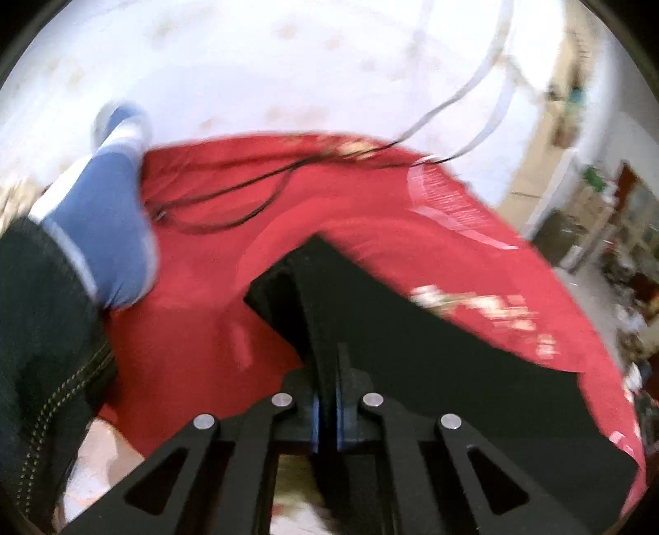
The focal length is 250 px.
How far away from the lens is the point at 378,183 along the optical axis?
0.31 m

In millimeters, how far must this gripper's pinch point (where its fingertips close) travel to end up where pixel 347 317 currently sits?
42

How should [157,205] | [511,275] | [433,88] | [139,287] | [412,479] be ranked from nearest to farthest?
[412,479] → [139,287] → [157,205] → [511,275] → [433,88]

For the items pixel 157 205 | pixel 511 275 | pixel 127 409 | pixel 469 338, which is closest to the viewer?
pixel 127 409

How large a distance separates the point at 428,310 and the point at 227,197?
0.22 meters

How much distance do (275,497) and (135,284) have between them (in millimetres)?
166

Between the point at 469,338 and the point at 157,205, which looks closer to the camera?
the point at 469,338

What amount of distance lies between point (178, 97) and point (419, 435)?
1.088 ft

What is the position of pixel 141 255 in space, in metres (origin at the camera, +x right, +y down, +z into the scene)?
(-0.134, -0.020, 0.150)

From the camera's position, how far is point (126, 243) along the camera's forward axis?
138 millimetres

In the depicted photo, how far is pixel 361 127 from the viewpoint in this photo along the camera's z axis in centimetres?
32.0

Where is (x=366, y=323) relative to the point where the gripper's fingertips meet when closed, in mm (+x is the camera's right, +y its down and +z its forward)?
(28, -7, 38)

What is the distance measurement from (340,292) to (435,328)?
78mm

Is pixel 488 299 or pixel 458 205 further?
pixel 458 205

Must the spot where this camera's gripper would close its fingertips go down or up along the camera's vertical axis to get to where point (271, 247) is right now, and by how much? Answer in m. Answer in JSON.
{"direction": "up", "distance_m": 0.064}

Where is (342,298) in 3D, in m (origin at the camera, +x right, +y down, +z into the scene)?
(0.012, 0.011, 0.176)

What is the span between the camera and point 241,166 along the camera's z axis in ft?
0.85

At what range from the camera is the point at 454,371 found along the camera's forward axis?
0.16 meters

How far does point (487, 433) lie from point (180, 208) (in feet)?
1.07

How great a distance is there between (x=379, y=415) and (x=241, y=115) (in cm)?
31.3

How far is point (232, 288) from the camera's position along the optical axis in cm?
17.9

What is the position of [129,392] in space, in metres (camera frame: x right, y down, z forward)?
(-0.123, 0.069, 0.112)

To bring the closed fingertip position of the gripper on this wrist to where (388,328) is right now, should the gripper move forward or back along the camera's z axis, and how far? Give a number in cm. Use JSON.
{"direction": "forward", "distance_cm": 3.9}

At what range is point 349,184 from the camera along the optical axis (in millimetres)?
291

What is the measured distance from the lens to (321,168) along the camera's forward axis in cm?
29.8

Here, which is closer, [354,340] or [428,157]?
[354,340]

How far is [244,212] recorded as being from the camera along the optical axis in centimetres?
22.8
